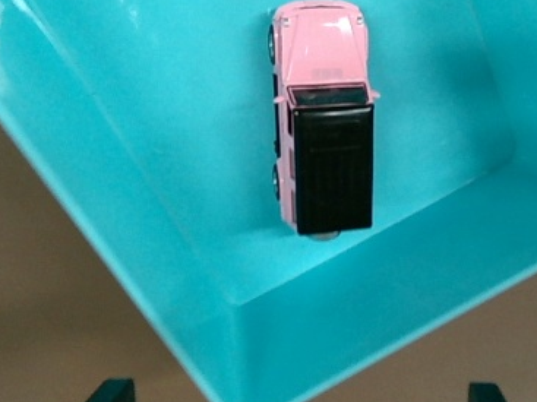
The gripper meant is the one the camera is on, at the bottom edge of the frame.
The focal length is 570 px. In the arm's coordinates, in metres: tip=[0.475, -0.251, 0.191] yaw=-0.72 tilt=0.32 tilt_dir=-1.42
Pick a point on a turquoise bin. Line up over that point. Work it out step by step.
Turquoise bin: at (517, 57)
Spot straight below the gripper: (243, 192)
Error right in the picture ~ 0.152 m
Error up in the picture ~ 0.077 m
Picture right, in the arm's axes = (cos(yaw), sin(yaw)) = (cos(-0.72), sin(-0.72)) = (0.752, -0.659)
Picture up, in the arm's axes = (-sin(yaw), cos(yaw)) = (0.659, 0.752)
Move = error right * picture right + error up * picture up = 0.152 * (0.752, -0.659) + 0.077 * (0.659, 0.752) = (0.165, -0.042) m
Goal = tip + move = (0.475, -0.251) + (0.165, -0.042) = (0.640, -0.293) m
Length of the move = sqrt(0.165**2 + (-0.042)**2) = 0.170 m
Already lined up (within 0.02 m)? 0.170 >= 0.02, so no
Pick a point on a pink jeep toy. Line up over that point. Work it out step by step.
Pink jeep toy: at (322, 114)
Spot straight below the gripper: (243, 192)
Error right in the picture ~ 0.037 m
Error up in the picture ~ 0.054 m
Picture right, in the arm's axes = (cos(yaw), sin(yaw)) = (cos(-0.72), sin(-0.72)) = (0.752, -0.659)
Picture up, in the arm's axes = (-sin(yaw), cos(yaw)) = (0.659, 0.752)
Move = error right * picture right + error up * picture up = 0.037 * (0.752, -0.659) + 0.054 * (0.659, 0.752) = (0.063, 0.016) m
Goal = tip + move = (0.475, -0.251) + (0.063, 0.016) = (0.538, -0.235) m
Length of the move = sqrt(0.063**2 + 0.016**2) = 0.065 m
Already lined up (within 0.02 m)? 0.065 >= 0.02, so no
